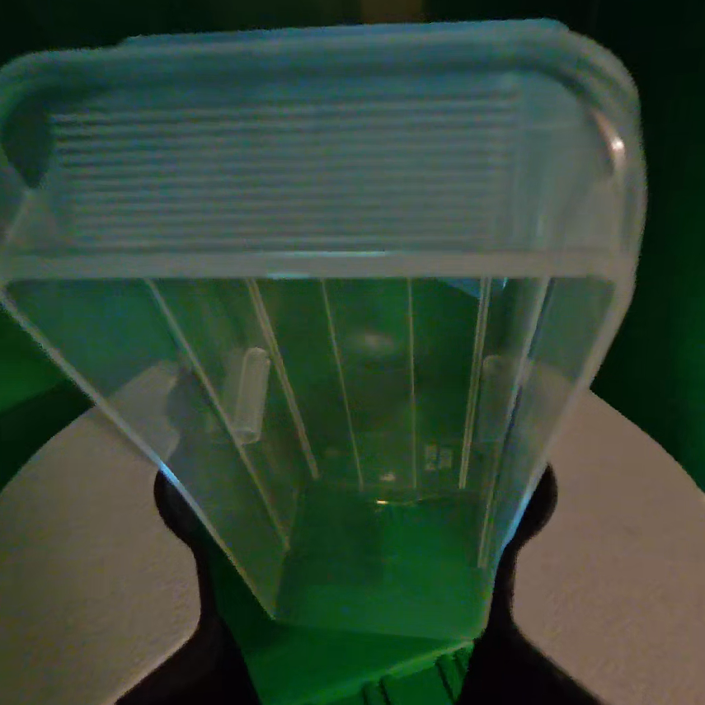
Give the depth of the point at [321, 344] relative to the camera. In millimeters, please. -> Depth: 118 millimeters.
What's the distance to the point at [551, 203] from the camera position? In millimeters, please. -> I'd estimate 65 millimeters.
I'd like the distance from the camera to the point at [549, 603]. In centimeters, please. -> It's roughly 7.4 centimeters from the lens.
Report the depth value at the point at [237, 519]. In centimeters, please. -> Maybe 11.8 centimeters.
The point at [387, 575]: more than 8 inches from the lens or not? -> No
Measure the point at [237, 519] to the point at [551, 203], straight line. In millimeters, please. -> It comes to 80 millimeters.
